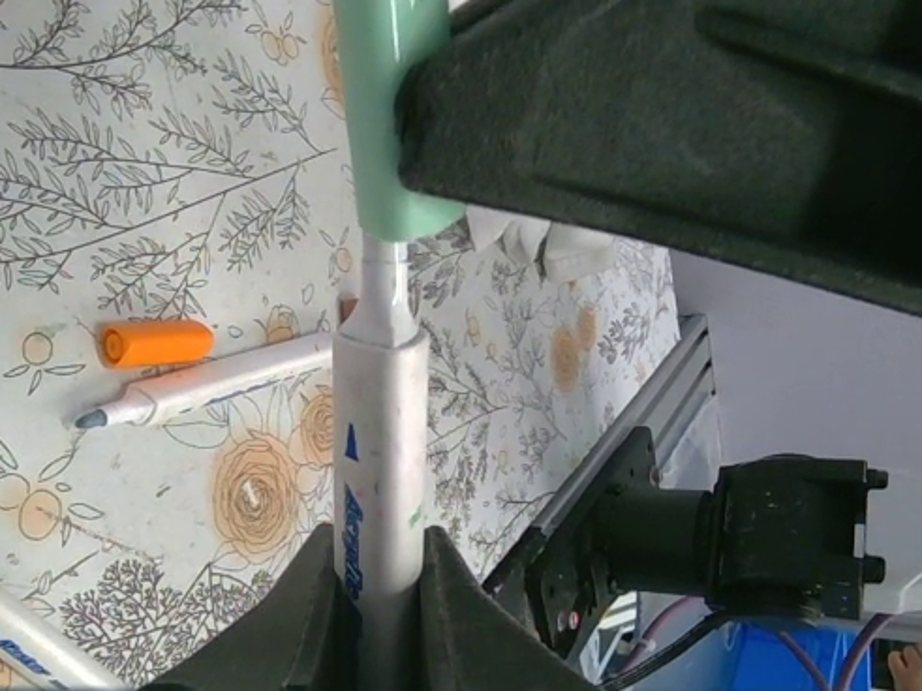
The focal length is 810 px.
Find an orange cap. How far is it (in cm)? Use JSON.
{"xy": [158, 338], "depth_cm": 22.3}
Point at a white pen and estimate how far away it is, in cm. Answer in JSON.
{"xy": [385, 430], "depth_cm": 10.1}
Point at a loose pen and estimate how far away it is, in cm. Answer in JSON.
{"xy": [215, 378], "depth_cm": 24.0}
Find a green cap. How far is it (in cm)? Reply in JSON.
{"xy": [382, 111], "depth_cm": 8.5}
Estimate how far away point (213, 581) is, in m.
0.251
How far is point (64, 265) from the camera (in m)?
0.210
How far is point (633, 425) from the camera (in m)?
0.563
